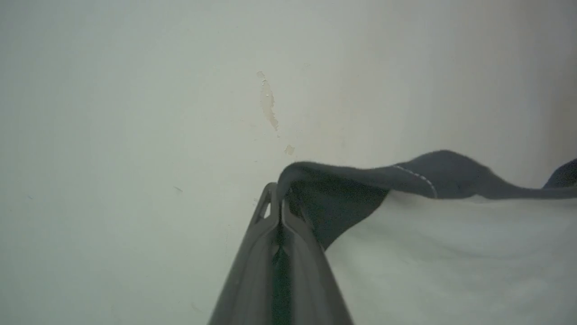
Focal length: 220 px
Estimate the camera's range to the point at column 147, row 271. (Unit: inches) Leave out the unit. 12
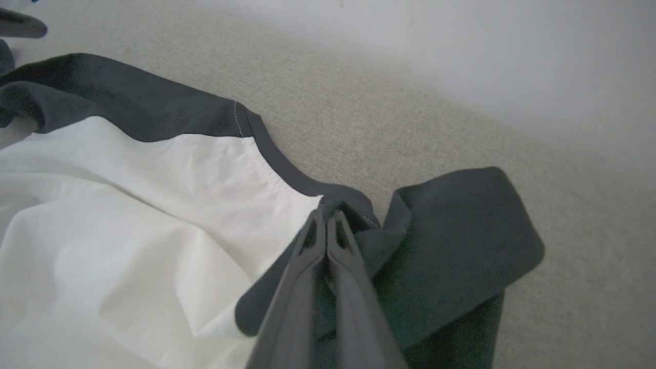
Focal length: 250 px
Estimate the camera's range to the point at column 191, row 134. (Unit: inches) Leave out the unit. 9
